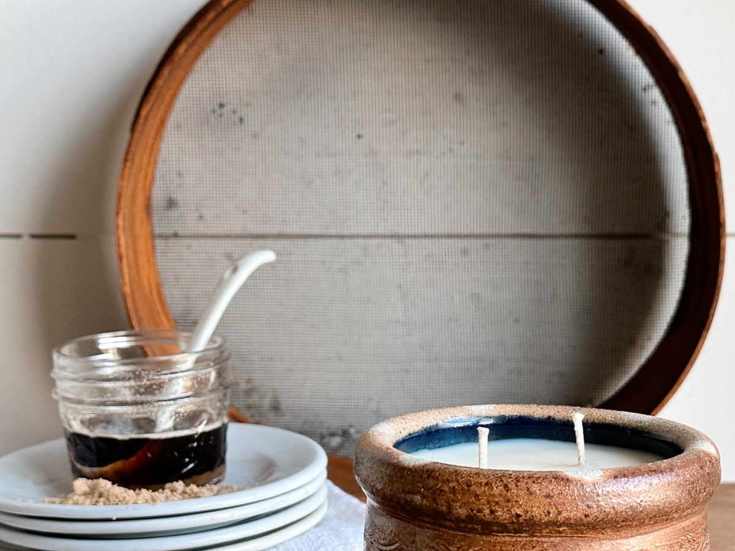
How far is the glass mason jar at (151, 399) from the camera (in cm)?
63.6
